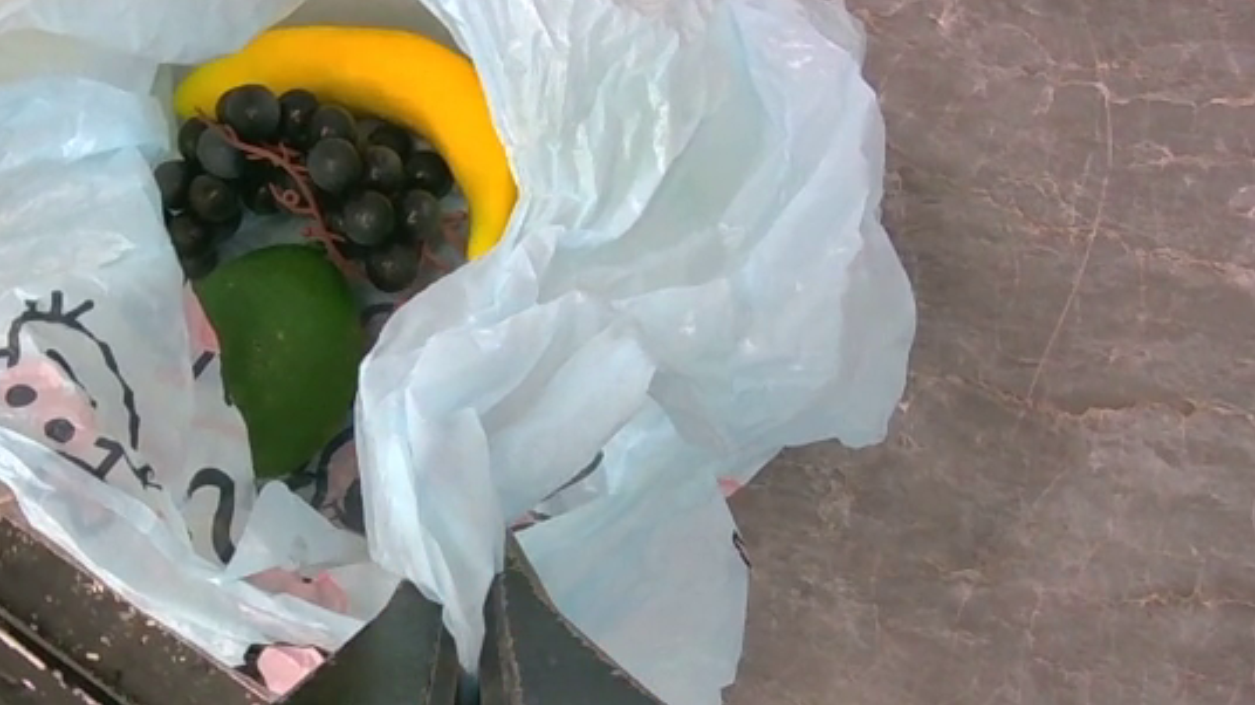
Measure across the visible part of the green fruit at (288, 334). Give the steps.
Actual size ≈ 7.1 cm
Opposite edges: (263, 248), (322, 448)
Size in the image = sqrt((322 - 263)^2 + (448 - 248)^2) = 209 px
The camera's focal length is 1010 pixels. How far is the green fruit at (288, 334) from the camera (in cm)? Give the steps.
Depth = focal length * actual size / size in the image = 1010 * 7.1 / 209 = 34.3 cm
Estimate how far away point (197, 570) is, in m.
0.22
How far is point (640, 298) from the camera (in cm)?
16.8
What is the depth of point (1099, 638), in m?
0.30
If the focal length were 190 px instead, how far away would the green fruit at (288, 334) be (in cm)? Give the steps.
Depth = focal length * actual size / size in the image = 190 * 7.1 / 209 = 6.5 cm
